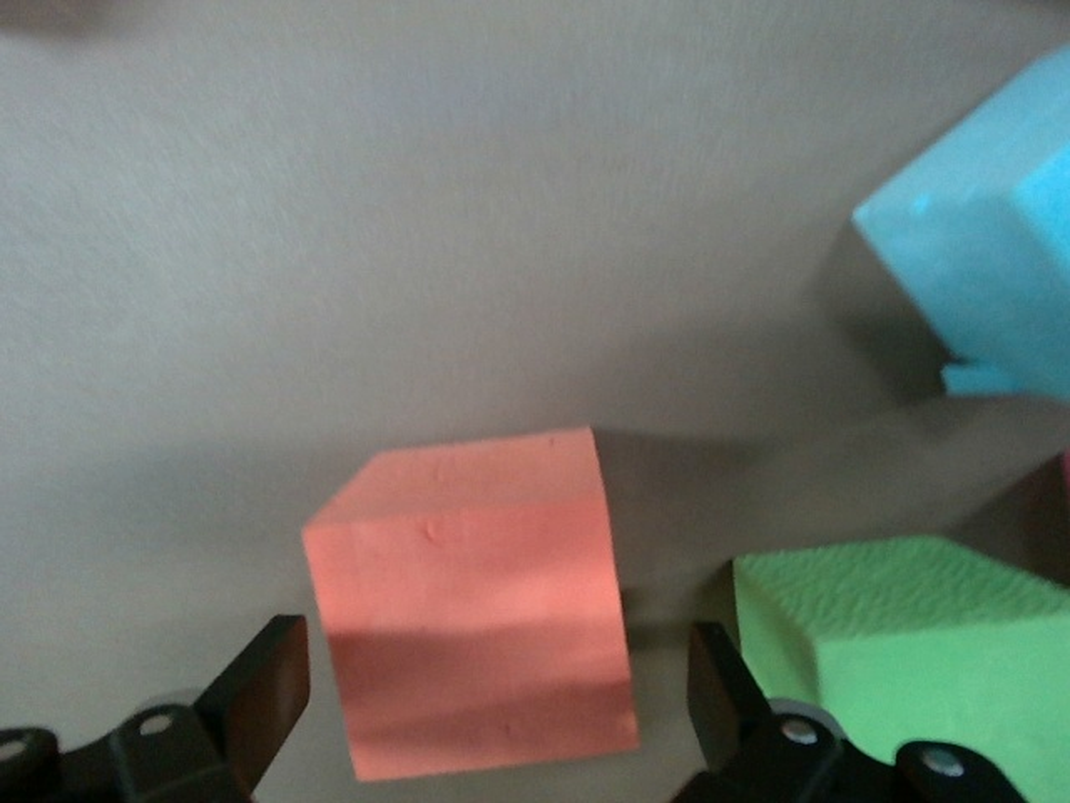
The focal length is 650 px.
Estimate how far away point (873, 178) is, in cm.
16.9
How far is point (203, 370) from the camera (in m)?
0.181
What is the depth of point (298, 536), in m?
0.191
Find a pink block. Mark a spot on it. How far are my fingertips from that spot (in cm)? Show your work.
Where the fingertips would meet: at (499, 653), depth ≈ 16.4 cm
Pink block: at (462, 559), depth ≈ 12.4 cm
Forward = object depth − fingertip depth = 12.4 − 16.4 = -4.0 cm
Right of the fingertips ≈ -0.5 cm
Down from the fingertips ≈ -3.3 cm
Distance = √(forward² + right² + down²) = √((-4.0)² + (-0.5)² + (-3.3)²) = 5.2 cm
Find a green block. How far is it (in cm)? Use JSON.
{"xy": [915, 636], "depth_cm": 13.3}
